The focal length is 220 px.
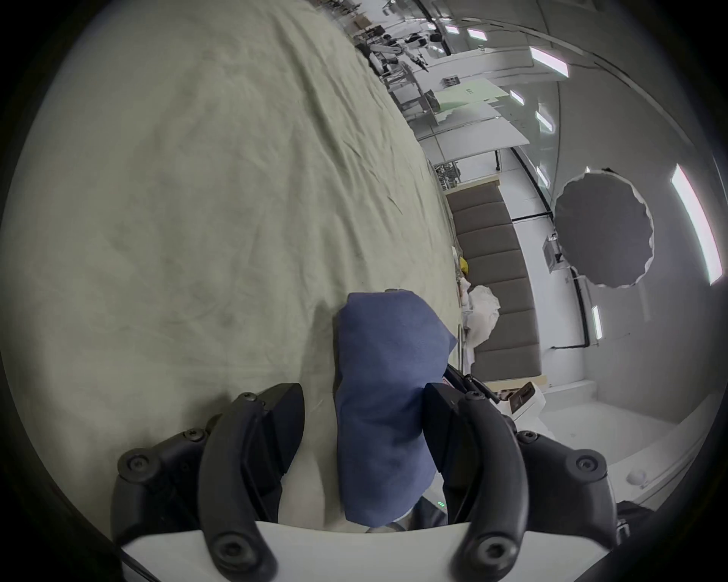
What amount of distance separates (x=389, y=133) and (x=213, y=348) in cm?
50.8

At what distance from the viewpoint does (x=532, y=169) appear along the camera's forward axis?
207.06 inches

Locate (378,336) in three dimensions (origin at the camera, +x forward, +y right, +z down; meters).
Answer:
(0.125, 0.008, 0.027)

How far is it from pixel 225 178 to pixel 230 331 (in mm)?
72

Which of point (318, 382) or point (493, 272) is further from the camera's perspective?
point (493, 272)

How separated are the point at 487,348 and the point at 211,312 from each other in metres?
1.09

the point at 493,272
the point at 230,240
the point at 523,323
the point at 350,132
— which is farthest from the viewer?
the point at 493,272

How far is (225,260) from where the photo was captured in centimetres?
7.9

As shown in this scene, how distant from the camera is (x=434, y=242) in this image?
1.728ft

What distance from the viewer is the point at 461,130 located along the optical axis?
2.47m

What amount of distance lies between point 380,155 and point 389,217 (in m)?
0.12

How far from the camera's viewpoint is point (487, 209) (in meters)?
1.06

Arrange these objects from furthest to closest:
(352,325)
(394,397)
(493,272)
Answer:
(493,272) → (352,325) → (394,397)

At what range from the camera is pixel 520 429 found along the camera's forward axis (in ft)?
0.53

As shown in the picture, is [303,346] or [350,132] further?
[350,132]

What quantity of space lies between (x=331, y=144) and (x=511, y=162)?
982.2cm

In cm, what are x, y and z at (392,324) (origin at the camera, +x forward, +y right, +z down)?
(13.1, 1.7, 2.0)

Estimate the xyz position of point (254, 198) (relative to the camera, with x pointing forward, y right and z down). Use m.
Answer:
(0.095, -0.056, -0.048)

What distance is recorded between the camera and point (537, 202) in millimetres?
5422

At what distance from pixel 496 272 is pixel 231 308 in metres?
1.15

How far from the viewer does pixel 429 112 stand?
2.77 m

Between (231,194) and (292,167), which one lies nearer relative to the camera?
(231,194)

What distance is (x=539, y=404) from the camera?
0.531 ft
